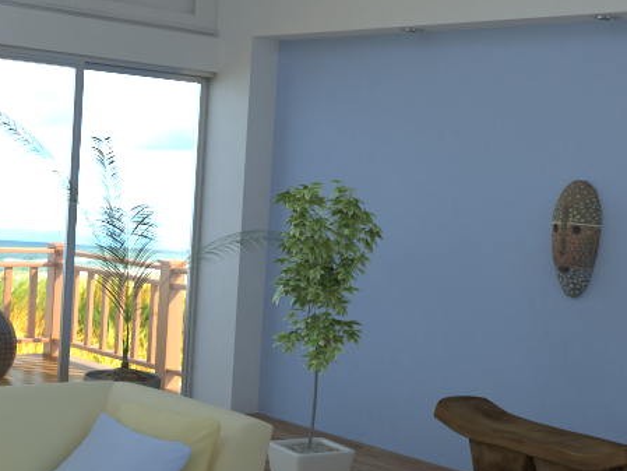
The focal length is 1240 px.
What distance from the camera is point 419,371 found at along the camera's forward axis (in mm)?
6379

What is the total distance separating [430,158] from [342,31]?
0.86 metres

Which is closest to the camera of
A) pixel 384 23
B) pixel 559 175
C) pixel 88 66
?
pixel 559 175

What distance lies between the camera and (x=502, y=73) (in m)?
5.99

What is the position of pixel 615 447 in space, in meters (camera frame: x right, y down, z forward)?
(1.17, 0.82, 4.75)

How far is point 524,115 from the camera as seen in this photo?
19.3 feet

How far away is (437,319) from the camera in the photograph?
6.29 meters

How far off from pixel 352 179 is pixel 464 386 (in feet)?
4.43

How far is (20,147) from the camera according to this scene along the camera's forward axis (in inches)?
263

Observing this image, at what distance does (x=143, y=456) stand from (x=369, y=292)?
304 centimetres

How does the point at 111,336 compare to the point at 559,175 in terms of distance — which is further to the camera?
the point at 111,336

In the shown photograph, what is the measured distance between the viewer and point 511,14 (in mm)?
5689

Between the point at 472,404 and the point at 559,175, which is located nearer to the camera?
the point at 472,404

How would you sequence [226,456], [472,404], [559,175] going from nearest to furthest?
[226,456], [472,404], [559,175]

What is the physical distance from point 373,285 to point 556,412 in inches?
53.4

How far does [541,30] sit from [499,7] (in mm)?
238

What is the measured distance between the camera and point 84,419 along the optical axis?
4210mm

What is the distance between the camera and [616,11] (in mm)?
5246

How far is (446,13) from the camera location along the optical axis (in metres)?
6.00

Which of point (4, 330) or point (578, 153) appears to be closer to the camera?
point (578, 153)

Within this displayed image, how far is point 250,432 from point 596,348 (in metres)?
2.25

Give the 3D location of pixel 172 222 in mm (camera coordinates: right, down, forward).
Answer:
(-834, -75, 7398)

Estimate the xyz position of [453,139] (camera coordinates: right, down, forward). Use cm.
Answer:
(71, -49, 623)
